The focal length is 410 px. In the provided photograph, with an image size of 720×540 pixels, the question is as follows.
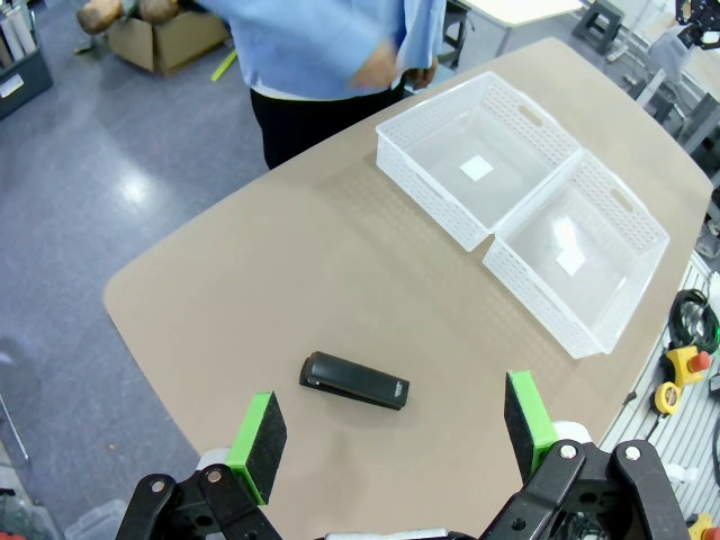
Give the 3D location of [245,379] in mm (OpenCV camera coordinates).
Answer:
(-133, 117, 444)

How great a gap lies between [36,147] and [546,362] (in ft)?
7.92

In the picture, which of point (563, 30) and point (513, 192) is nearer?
point (513, 192)

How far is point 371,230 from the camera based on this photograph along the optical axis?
550mm

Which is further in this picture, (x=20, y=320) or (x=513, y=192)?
(x=20, y=320)

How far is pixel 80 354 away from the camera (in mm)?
1235

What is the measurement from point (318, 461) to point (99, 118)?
2130 mm

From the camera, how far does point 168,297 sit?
47.0 cm

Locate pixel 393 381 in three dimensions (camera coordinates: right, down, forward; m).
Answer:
(0.033, 0.112, 0.428)

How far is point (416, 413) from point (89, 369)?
1.31 meters

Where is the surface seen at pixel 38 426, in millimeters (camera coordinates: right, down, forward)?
(-1181, 547, 1083)

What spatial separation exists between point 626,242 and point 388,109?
0.48m

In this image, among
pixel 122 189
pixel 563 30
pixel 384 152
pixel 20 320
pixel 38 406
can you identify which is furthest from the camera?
pixel 563 30

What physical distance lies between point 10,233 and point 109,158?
61.5 centimetres

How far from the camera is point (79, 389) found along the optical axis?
118.0 cm

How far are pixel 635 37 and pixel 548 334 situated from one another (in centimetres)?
390.1

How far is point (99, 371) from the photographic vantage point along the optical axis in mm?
1224

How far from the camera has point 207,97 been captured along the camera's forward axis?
6.019 feet

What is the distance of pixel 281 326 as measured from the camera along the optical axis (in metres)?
0.48

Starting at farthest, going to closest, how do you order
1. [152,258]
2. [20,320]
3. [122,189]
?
[122,189] > [20,320] > [152,258]

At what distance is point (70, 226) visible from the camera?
144.7 centimetres

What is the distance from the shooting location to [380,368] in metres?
0.47

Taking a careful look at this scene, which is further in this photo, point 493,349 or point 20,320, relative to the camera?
point 20,320
